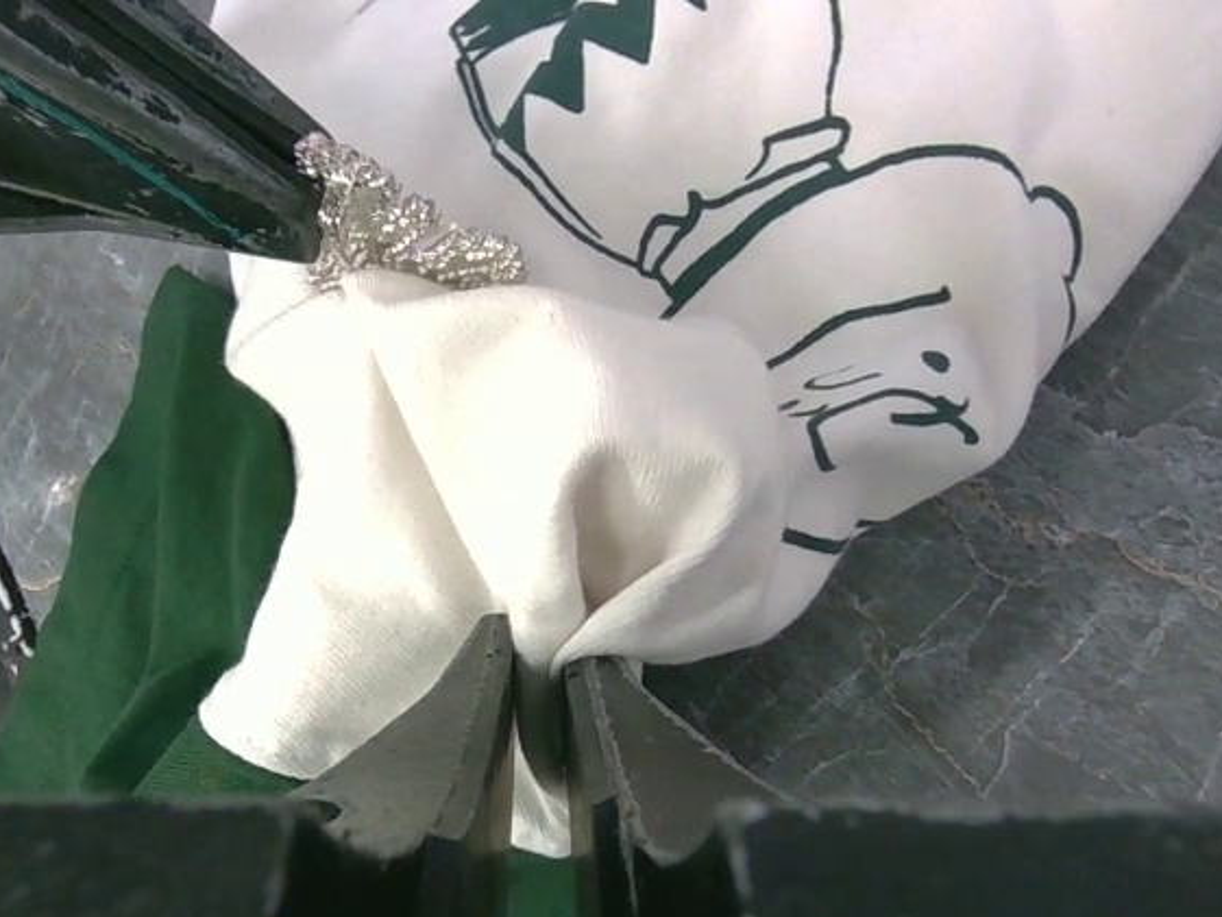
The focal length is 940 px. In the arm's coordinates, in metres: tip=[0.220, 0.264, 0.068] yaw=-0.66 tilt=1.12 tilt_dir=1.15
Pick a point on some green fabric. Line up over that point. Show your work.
Green fabric: pixel (190, 484)
Where the gripper would land: (666, 648)
Gap right in the image ≈ -0.130 m
Gap up in the image ≈ 0.046 m
Image right, in the arm's axes = (cos(yaw), sin(yaw)) = (cos(-0.66), sin(-0.66)) = (0.790, -0.613)
Image up, in the arm's axes = (-sin(yaw), cos(yaw)) = (0.613, 0.790)
Move = gap right × image right + gap up × image up = -0.130 × (0.790, -0.613) + 0.046 × (0.613, 0.790) = (-0.075, 0.116) m
New position = tip + move = (0.220, 0.264) + (-0.075, 0.116) = (0.145, 0.380) m
Distance to move = √((-0.075)² + 0.116²) = 0.138 m
Lined up already (within 0.02 m)? 0.138 ≥ 0.02, so no
